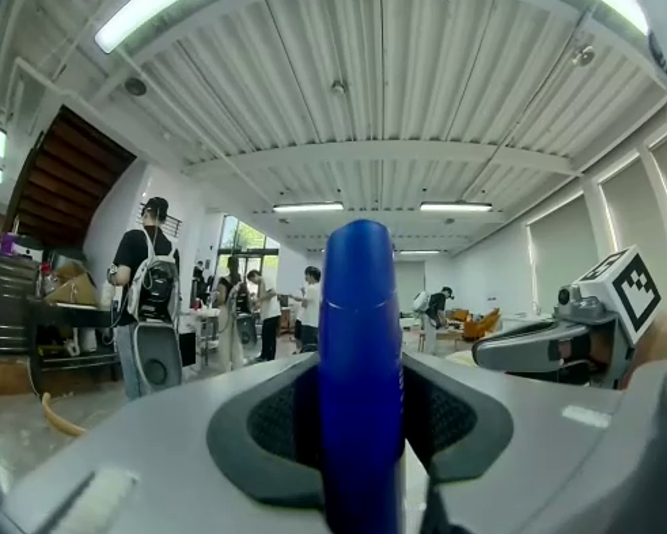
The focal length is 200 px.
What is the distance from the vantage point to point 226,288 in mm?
2615

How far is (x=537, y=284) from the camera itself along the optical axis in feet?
8.904

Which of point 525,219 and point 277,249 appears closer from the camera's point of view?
point 525,219

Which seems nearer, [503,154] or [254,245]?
[503,154]

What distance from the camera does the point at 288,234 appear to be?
16.916 feet

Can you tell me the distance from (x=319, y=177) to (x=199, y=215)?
6.518 feet

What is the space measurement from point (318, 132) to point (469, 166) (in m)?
1.997

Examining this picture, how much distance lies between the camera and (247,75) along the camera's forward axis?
1.279 meters

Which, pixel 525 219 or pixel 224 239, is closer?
pixel 525 219

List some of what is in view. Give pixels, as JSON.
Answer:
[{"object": "blue bottle", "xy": [363, 381]}]

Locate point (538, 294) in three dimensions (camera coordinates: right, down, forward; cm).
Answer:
(371.2, 58.5, 267.1)

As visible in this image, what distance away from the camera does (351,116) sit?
1.716 m

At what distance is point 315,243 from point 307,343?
9.445 feet

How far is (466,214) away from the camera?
3.494 metres

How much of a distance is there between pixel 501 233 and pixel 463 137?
3.221m

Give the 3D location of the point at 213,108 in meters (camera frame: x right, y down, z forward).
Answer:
(-1.263, -1.558, 1.613)

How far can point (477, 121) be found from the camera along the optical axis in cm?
146.3

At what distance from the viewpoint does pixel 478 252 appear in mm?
4693
